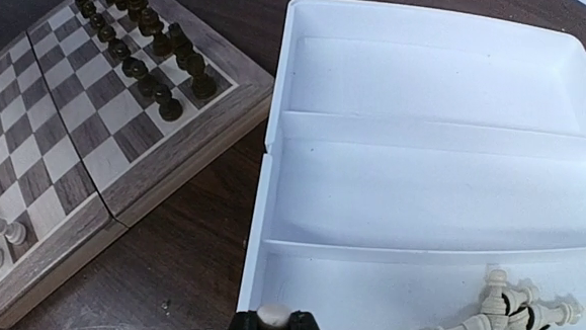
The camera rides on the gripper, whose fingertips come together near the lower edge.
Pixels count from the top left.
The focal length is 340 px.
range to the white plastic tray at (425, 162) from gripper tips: 6.6 inches
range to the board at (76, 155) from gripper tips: 7.8 inches
